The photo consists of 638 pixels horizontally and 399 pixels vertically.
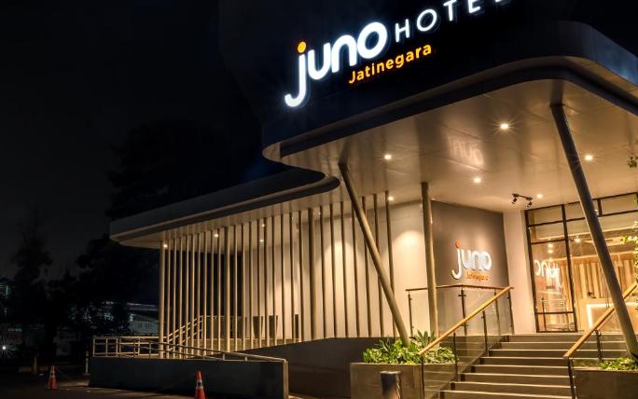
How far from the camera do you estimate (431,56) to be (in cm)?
985

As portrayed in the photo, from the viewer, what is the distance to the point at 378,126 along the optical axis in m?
10.7

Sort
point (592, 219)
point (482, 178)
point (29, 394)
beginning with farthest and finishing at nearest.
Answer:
1. point (29, 394)
2. point (482, 178)
3. point (592, 219)

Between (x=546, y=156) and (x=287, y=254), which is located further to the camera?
(x=287, y=254)

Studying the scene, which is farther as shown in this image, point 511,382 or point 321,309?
point 321,309

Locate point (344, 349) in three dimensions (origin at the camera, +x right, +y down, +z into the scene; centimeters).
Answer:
(65, 376, 1491)

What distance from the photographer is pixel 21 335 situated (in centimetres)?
4500

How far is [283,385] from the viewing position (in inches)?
553

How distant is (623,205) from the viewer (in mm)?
16536

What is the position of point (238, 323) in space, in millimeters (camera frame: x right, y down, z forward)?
(-2784, 4280, 20636)

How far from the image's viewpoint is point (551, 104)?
9628mm

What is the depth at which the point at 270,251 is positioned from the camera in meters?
20.1

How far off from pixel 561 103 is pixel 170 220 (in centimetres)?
1433

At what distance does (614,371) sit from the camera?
8902 millimetres

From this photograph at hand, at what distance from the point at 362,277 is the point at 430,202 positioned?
319cm

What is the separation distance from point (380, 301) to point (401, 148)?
17.0ft

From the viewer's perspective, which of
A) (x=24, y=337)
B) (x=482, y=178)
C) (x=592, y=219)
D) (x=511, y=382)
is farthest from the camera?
(x=24, y=337)

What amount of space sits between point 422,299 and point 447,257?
1358mm

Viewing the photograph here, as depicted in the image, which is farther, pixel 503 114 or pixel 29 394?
pixel 29 394

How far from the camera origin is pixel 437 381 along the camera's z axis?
1166cm

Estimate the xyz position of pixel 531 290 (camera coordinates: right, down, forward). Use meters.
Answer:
(6.27, 2.69, 17.47)

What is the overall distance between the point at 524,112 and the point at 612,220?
330 inches

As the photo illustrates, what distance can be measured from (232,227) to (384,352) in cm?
864
